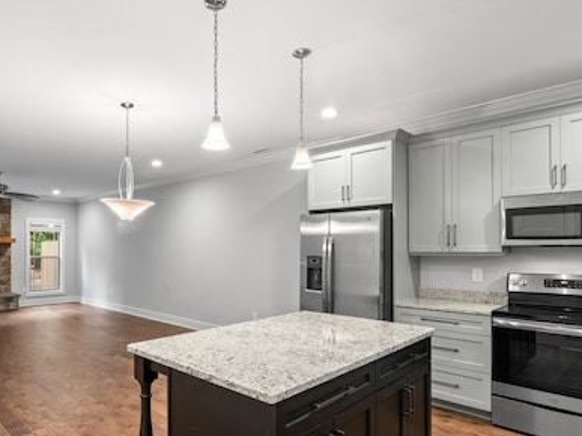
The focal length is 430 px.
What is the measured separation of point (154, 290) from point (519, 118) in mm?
6259

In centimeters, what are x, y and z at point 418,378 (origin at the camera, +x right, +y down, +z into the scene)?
(72, 93, 254)

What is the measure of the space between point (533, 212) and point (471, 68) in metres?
1.29

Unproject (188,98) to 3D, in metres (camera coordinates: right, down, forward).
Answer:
(-0.90, -1.02, 3.66)

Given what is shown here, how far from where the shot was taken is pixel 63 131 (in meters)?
4.42

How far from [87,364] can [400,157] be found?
4147 mm

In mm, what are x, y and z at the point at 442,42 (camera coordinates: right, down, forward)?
(918, -1086, 2968)

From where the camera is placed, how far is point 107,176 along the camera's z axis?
715 centimetres

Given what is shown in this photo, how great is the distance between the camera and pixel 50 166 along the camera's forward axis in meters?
6.12

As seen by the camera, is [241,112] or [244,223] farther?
[244,223]

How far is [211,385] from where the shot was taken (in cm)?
166

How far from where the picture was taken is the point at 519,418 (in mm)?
3438

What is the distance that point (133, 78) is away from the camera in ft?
10.5

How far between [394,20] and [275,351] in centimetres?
198

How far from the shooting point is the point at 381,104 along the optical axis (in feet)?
13.2

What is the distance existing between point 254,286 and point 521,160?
11.5 ft

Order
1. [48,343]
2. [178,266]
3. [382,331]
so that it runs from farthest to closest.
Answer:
[178,266] > [48,343] > [382,331]

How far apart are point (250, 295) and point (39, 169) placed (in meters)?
3.89

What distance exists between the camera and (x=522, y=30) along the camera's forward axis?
2.88m

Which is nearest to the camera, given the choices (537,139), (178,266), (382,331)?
(382,331)

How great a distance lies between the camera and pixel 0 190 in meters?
6.01

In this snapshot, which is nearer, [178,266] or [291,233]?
[291,233]

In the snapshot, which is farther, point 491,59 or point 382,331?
point 491,59
